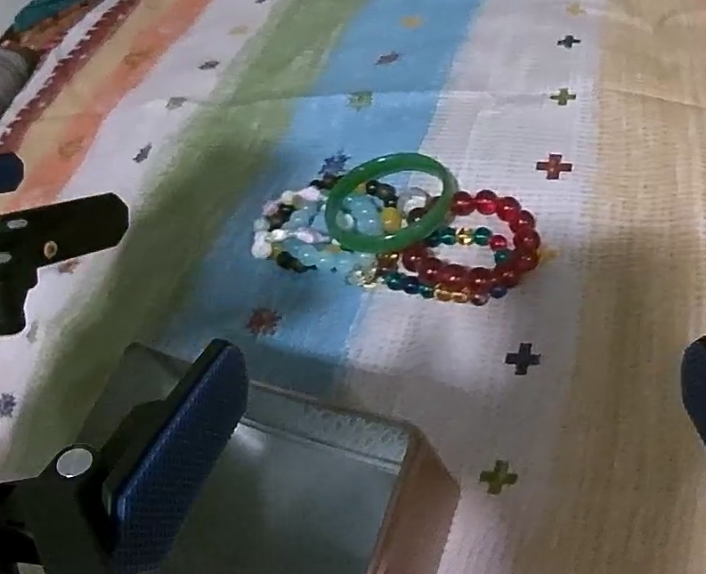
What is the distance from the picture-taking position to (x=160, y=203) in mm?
381

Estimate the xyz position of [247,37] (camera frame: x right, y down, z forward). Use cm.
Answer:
(-11.1, -23.3, 48.4)

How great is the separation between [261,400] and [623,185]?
209 mm

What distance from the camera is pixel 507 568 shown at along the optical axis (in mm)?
187

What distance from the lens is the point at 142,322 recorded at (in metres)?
0.321

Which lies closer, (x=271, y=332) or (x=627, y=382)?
(x=627, y=382)

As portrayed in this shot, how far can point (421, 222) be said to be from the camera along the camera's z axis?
0.275 metres

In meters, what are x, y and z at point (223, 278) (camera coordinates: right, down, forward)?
(-0.078, -0.003, 0.323)

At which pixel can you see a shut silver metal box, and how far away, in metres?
[288, 535], 0.226 metres

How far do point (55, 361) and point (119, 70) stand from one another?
364mm

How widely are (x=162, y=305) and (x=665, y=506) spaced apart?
0.937 ft

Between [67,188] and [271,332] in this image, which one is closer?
[271,332]

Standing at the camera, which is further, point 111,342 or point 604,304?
point 111,342

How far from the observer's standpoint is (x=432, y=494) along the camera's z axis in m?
0.180

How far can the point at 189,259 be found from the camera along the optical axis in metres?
0.340

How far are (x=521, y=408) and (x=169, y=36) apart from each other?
544mm

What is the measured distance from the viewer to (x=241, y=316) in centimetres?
30.6

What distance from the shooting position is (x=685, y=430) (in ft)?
0.622
